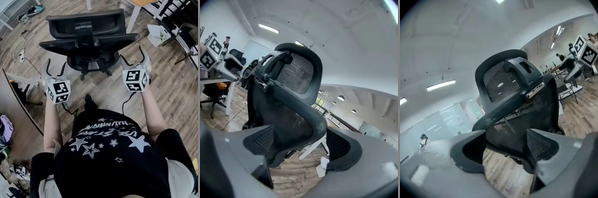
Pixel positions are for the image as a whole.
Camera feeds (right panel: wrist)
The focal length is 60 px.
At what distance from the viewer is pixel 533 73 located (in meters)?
0.151

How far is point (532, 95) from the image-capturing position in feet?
0.509

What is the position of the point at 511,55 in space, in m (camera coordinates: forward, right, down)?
(0.212, 0.050, -0.189)

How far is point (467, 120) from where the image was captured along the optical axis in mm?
2848

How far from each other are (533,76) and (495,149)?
277 millimetres

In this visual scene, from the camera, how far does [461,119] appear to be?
8.839 feet

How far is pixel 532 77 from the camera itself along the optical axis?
0.485ft

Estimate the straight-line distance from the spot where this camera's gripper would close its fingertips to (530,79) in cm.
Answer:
13.7

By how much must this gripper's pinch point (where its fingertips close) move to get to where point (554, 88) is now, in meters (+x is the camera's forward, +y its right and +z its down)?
(0.154, 0.318, -0.122)

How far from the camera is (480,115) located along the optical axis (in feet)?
12.299

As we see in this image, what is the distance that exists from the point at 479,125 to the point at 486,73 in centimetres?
19.7

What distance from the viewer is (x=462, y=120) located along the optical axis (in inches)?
106.52

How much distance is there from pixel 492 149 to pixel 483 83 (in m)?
0.256

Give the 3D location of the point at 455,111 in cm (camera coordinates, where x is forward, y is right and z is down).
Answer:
(267.2, -229.7, 66.1)

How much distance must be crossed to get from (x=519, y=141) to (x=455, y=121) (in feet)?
10.919

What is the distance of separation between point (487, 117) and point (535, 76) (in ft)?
0.602

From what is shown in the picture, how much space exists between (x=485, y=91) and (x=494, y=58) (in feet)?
0.452

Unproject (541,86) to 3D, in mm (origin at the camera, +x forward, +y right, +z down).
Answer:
(155, 133, -42)

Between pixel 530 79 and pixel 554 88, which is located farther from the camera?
pixel 554 88

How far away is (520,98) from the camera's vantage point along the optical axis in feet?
0.537

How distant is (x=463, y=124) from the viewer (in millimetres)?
2642
